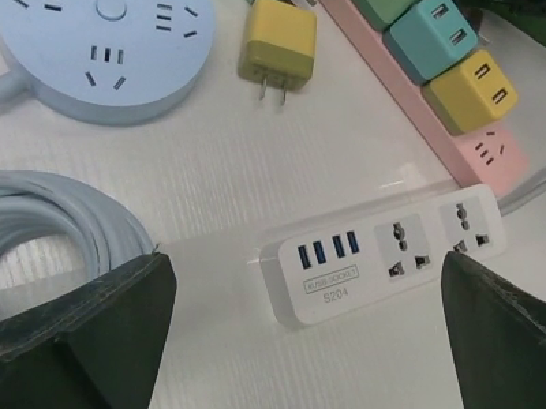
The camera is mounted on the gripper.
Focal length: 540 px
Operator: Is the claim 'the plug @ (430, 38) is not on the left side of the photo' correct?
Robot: yes
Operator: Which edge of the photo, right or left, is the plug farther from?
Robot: left
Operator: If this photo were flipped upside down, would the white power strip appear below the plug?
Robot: no
